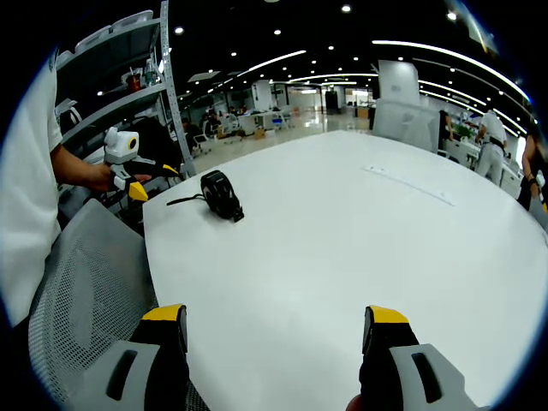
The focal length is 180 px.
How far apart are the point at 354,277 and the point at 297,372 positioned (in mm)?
127

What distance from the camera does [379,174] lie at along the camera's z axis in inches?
15.68

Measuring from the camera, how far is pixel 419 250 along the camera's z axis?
20.6 centimetres

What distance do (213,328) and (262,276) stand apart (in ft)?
0.295

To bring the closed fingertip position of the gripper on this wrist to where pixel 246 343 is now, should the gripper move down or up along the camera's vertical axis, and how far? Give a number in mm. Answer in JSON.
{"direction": "down", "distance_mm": 68}

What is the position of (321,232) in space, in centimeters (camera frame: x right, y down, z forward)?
(6.6, 2.5, 26.8)

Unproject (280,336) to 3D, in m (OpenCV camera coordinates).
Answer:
(0.003, 0.121, 0.155)

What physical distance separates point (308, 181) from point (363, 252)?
0.222m

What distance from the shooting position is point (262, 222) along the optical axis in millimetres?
307

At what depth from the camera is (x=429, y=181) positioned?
0.352 m

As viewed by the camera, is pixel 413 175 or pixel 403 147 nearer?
pixel 413 175

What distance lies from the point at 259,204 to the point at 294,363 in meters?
0.287

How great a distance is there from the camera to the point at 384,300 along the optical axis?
16.4 cm

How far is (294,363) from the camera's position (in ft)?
0.424

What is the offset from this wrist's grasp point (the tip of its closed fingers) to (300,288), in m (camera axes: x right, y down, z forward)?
(0.022, 0.023, 0.072)

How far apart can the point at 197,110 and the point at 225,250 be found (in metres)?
6.037

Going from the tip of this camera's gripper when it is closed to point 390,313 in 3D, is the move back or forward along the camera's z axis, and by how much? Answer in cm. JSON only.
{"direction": "back", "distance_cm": 4.1}

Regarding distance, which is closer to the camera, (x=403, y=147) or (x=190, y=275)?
(x=190, y=275)

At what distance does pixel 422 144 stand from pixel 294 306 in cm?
111.5

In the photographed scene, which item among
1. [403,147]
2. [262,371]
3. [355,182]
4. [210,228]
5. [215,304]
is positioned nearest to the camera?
[262,371]

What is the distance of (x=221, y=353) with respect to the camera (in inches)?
5.56

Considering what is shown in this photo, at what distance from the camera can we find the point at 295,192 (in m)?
0.374

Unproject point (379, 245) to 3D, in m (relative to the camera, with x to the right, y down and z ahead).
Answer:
(0.147, 0.042, 0.230)

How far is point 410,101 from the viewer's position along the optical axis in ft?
2.303

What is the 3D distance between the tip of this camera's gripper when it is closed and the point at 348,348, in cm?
9.4

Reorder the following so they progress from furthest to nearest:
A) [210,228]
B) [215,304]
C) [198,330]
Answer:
[210,228]
[215,304]
[198,330]

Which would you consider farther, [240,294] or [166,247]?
[166,247]
